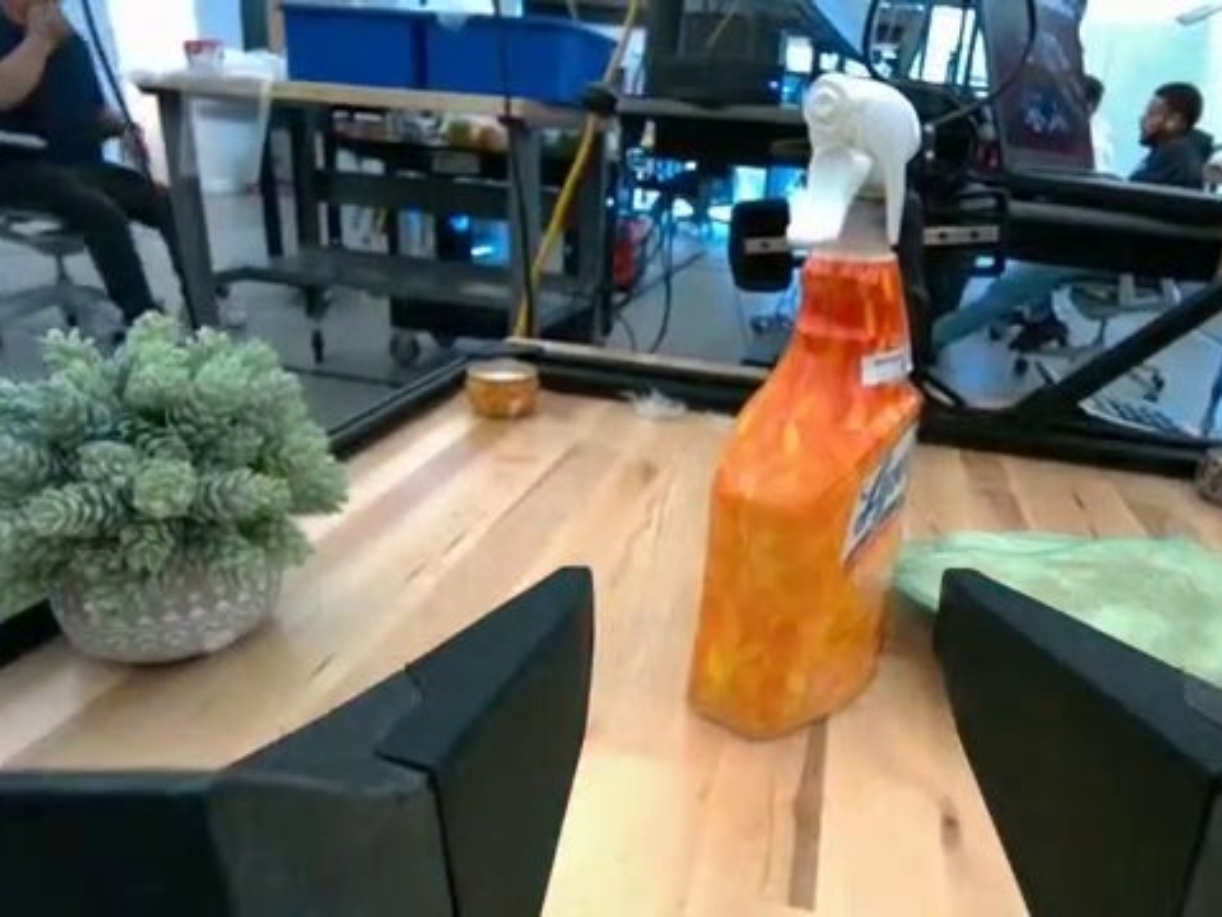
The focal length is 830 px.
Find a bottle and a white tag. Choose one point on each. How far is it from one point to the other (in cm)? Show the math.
Bottle: pixel (810, 482), depth ≈ 34.4 cm
White tag: pixel (884, 487), depth ≈ 37.6 cm
Offset in the image plane ≈ 3.8 cm
Depth offset = 37.6 − 34.4 = 3.2 cm
Distance = √(offset in the image plane² + depth offset²) = √(3.8² + 3.2²) = 5.0 cm
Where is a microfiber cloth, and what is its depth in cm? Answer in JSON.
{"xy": [1162, 594], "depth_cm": 47.2}
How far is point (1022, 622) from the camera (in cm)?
8.7
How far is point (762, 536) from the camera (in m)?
0.350
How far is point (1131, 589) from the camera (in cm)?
47.5
